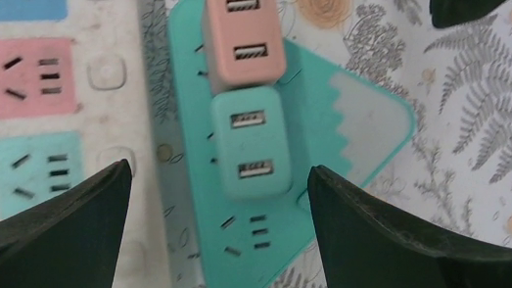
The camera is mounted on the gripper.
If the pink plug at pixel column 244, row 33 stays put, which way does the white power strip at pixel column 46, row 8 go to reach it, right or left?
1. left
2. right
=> 2
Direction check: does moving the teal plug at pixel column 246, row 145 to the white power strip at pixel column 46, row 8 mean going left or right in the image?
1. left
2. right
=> 1
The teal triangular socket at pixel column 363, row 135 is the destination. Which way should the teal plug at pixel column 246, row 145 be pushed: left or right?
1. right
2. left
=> 1
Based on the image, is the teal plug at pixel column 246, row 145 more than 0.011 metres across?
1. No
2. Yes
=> 2
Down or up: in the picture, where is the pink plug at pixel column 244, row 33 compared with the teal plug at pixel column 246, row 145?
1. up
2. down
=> 1
